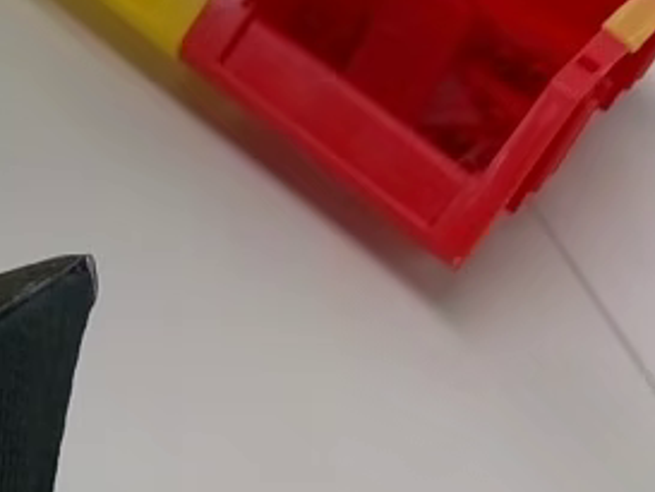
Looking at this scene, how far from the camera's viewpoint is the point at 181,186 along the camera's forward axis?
0.307 metres

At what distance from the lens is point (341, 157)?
0.292 meters

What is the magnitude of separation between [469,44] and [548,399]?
147mm

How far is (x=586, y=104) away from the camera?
29.6cm

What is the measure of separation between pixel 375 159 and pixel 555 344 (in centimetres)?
9.0

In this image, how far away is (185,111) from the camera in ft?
1.079

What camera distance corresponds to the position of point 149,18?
1.012 feet

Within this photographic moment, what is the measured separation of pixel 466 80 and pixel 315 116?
0.092 meters

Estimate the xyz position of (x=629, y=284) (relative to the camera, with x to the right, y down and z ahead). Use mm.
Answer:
(110, 14, 346)

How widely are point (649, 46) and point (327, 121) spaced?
0.436 ft

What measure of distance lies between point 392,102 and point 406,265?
58 millimetres

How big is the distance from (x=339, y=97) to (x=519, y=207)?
0.306ft

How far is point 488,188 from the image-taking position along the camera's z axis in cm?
28.1

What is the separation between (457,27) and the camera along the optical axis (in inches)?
13.25

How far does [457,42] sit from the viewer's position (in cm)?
33.7

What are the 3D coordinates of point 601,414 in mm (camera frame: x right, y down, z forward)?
(88, 54, 306)

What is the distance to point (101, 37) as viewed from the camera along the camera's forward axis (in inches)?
13.34

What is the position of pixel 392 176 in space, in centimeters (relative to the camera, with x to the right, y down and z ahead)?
(2.0, -2.1, 28.8)
